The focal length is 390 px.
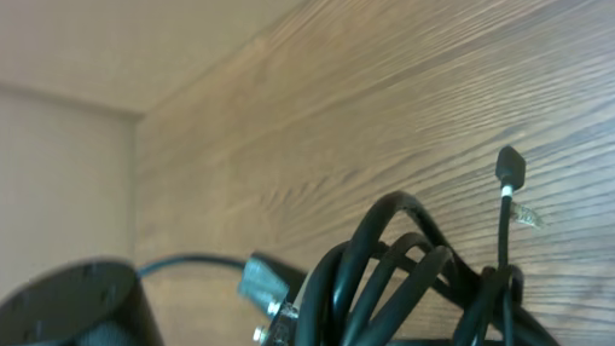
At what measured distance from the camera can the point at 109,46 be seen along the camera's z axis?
663mm

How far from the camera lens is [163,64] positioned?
722 millimetres

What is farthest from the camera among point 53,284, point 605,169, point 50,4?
point 50,4

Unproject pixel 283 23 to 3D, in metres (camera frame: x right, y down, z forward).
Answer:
(-0.034, -0.220, 0.592)

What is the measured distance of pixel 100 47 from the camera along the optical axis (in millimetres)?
667

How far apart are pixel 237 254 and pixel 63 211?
46.3cm

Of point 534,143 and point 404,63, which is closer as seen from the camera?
point 534,143

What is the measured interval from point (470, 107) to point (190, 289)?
573 millimetres

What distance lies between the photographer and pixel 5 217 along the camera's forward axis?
2.566 ft

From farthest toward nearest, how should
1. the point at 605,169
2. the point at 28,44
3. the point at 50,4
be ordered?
the point at 28,44 → the point at 50,4 → the point at 605,169

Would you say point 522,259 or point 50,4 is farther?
point 50,4

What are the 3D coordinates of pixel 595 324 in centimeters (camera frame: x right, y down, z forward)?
(21.7, 11.4, 27.4)

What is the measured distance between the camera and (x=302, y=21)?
0.560 meters

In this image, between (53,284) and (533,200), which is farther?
(533,200)

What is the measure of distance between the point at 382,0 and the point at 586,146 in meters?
0.278

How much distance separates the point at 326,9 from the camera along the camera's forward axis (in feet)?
1.730

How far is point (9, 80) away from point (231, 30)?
0.461 m

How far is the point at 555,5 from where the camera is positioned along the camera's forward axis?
32.1cm

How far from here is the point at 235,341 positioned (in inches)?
23.61

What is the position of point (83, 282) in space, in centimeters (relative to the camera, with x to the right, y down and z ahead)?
(-9.9, 4.9, 17.9)

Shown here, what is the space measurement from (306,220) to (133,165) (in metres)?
0.612

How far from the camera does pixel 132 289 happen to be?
0.559 feet

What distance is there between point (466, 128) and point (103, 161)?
828 millimetres
